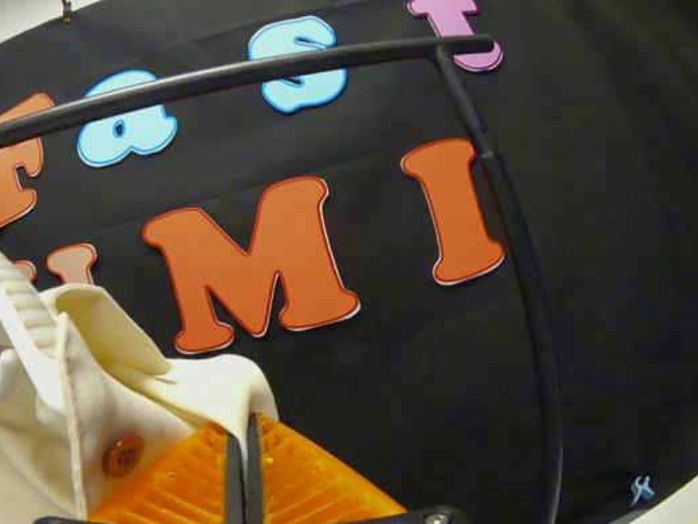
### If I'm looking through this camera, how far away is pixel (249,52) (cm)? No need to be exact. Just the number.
85

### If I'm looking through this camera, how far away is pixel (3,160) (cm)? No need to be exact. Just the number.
78

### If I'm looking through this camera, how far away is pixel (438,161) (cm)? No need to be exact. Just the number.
87

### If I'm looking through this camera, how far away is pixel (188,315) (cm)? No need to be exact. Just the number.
82

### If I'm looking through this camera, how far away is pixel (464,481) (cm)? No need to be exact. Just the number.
87

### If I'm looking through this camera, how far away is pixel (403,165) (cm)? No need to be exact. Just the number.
86

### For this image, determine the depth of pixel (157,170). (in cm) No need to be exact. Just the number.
82

